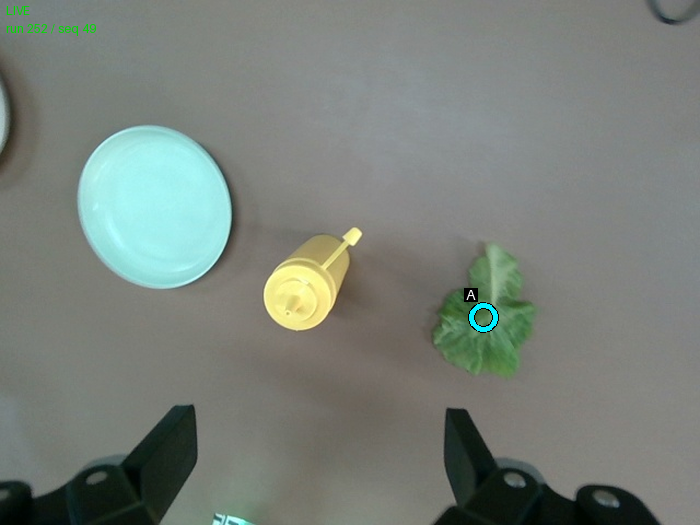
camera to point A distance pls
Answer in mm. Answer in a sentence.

Point A appears at a camera distance of 503 mm.

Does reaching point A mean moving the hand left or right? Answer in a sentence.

For alignment with point A, the direction of travel is right.

